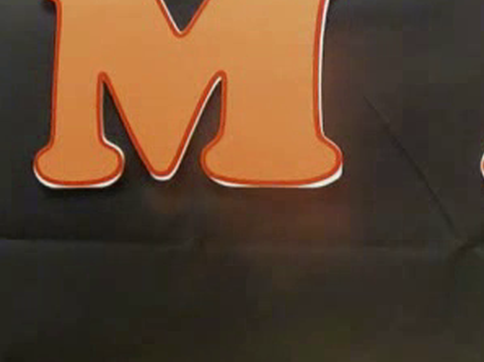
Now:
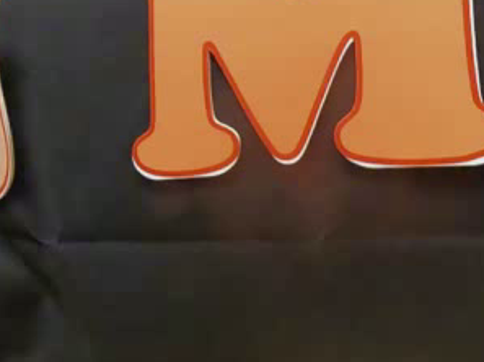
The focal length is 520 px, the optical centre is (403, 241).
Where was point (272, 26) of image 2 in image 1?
[156, 62]
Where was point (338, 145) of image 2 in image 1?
[203, 166]
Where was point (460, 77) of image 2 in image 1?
[306, 114]
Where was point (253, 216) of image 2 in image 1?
[131, 221]
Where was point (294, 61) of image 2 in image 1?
[172, 93]
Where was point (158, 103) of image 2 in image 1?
[58, 122]
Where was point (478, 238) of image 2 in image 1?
[314, 248]
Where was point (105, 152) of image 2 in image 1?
[10, 160]
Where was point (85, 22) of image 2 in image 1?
[2, 42]
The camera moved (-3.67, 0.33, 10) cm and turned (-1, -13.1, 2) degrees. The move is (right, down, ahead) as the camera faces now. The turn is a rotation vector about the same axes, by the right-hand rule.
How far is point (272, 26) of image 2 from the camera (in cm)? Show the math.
In image 1: (156, 62)
Lens distortion: too large to triangulate
Estimated depth ≈ 43.7 cm
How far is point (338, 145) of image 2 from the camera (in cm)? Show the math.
In image 1: (203, 166)
Lens distortion: too large to triangulate
Estimated depth ≈ 47.0 cm
